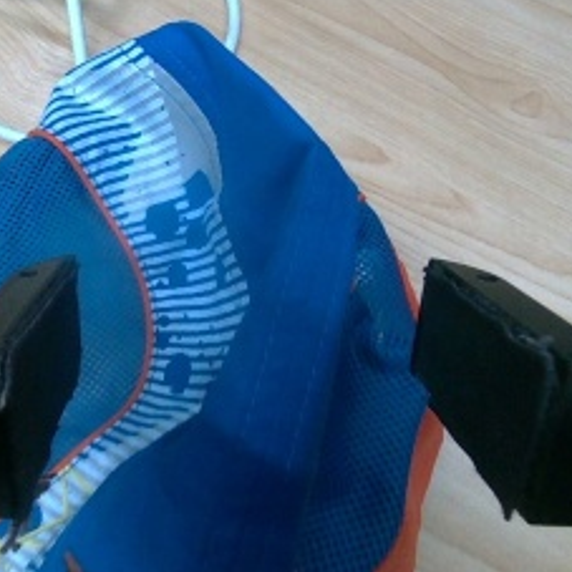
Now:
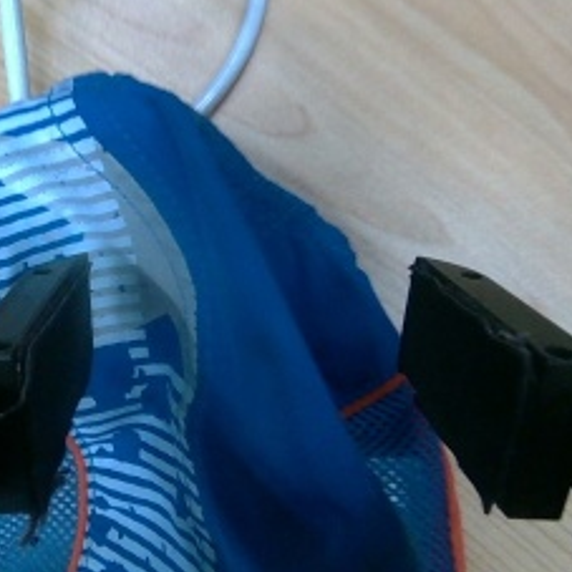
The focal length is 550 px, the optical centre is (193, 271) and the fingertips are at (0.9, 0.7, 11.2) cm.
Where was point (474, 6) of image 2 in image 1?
[379, 19]
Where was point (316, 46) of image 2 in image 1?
[276, 50]
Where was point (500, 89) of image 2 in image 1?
[405, 65]
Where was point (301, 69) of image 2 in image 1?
[268, 63]
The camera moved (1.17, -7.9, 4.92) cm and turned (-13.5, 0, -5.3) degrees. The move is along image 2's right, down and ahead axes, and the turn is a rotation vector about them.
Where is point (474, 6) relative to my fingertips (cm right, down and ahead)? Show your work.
Match in image 1: (379, 19)
Lens distortion: small
Corrected for the turn = (379, 19) rotated by (13.5, 0, 5.3) degrees = (439, -138)
Parallax in y = -138 - 6 = -144 px
Pixels from centre = -138 - 271 = -409 px
Depth = (focal length · move down - pixels from centre · move ahead) / parallax = (550 · (-7.9) - (-409) · 4.92) / (-144) = (-4345 - (-2012.28)) / (-144) = -2332.72 / (-144) = 16.2 cm
Right of the camera ≈ 8.4 cm
Down from the camera ≈ -7.9 cm
Offset = (right, down, depth) - fingertips = (8.4, -7.9, 16.2) - (0.9, 0.7, 11.2) = (7.5, -8.6, 5.0) cm
Is that point where the fingertips would close? no
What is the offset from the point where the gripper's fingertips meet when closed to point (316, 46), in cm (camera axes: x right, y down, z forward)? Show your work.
Match in image 1: (276, 50)
Lens distortion: small
Corrected for the turn = (276, 50) rotated by (13.5, 0, 5.3) degrees = (317, -109)
Parallax in y = -109 - 46 = -155 px
Pixels from centre = -109 - 271 = -380 px
Depth = (focal length · move down - pixels from centre · move ahead) / parallax = (550 · (-7.9) - (-380) · 4.92) / (-155) = (-4345 - (-1869.6)) / (-155) = -2475.4 / (-155) = 16.0 cm
Right of the camera = (x - centre x) · depth / focal length = (316 - 193) · 16.0 / 550 = 3.6 cm
Down from the camera = (y - centre y) · depth / focal length = (46 - 271) · 16.0 / 550 = -6.5 cm
Offset = (right, down, depth) - fingertips = (3.6, -6.5, 16.0) - (0.9, 0.7, 11.2) = (2.7, -7.2, 4.8) cm
Is that point where the fingertips would close? no
